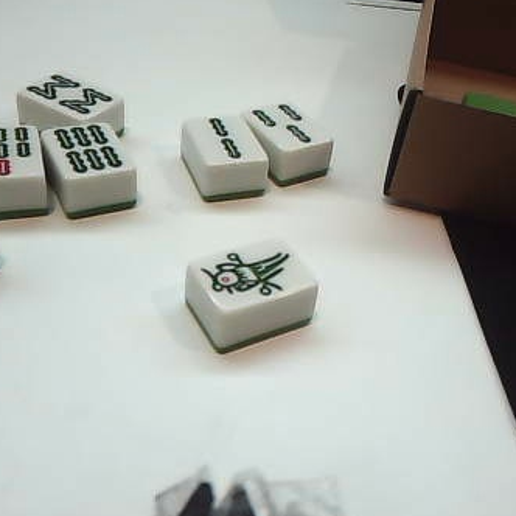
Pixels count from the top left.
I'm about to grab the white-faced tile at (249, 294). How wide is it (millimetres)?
47
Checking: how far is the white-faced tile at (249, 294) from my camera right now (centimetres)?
26
